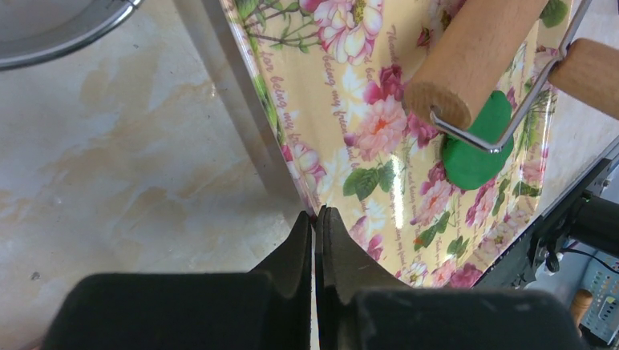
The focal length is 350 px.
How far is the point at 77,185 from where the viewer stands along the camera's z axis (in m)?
0.101

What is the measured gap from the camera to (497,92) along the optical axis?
203 millimetres

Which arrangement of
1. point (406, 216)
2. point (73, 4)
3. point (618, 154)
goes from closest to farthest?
1. point (73, 4)
2. point (406, 216)
3. point (618, 154)

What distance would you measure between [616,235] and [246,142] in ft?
1.534

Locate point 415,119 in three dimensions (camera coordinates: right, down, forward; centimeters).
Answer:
(5.4, -2.8, 17.5)

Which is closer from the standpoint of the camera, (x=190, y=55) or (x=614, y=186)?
(x=190, y=55)

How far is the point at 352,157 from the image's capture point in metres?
0.159

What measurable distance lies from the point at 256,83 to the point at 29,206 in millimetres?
73

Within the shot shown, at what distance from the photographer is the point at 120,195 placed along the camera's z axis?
109mm

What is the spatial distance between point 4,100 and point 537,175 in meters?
0.344

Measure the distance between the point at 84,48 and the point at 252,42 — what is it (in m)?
0.047

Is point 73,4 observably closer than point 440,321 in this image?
No

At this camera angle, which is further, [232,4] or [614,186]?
[614,186]

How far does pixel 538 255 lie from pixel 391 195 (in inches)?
13.46

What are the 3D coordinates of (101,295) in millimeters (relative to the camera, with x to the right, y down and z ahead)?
(-20, 11, 33)

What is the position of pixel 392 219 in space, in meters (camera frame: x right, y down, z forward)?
(0.048, 0.026, 0.198)

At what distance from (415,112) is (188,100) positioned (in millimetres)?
90

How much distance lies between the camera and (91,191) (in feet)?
0.340

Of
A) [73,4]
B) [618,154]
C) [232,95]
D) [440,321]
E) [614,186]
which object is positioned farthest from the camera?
[614,186]

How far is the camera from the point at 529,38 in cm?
21.7

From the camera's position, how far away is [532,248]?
0.403m

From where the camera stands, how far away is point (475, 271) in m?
0.299

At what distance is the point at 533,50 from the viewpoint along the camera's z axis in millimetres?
228
